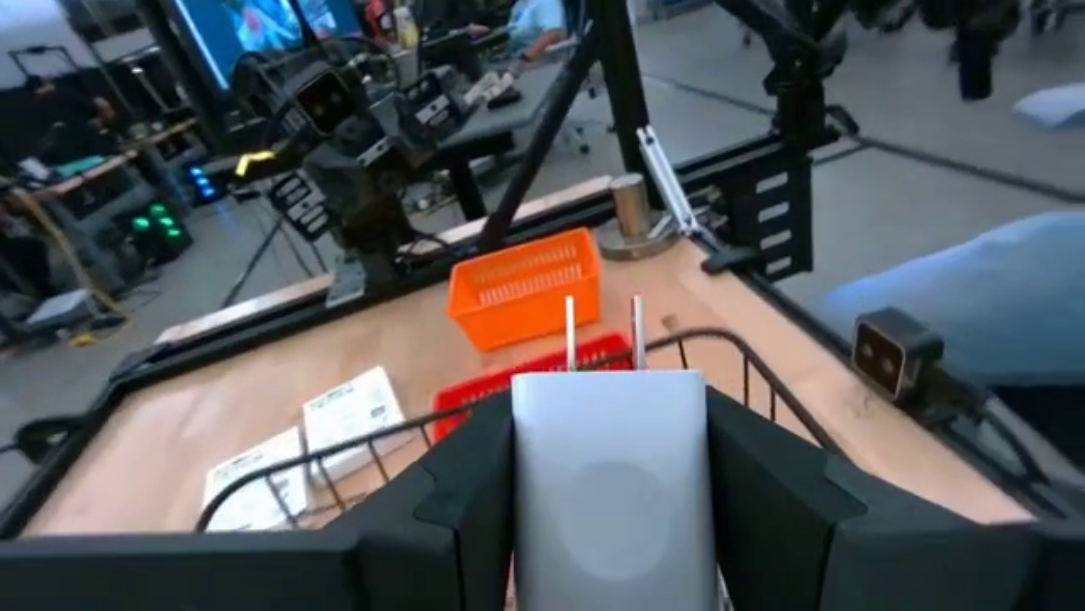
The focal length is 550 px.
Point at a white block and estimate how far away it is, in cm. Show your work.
Location: (606, 484)
Edge pixels: (515, 494), (710, 488)
Size in the image = sqrt((710 - 515)**2 + (494 - 488)**2) = 195 px
Actual size ~ 3.0 cm
Depth = focal length * actual size / size in the image = 550 * 3.0 / 195 = 8.5 cm
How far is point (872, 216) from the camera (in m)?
2.055
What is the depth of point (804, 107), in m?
0.704
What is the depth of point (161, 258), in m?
3.995
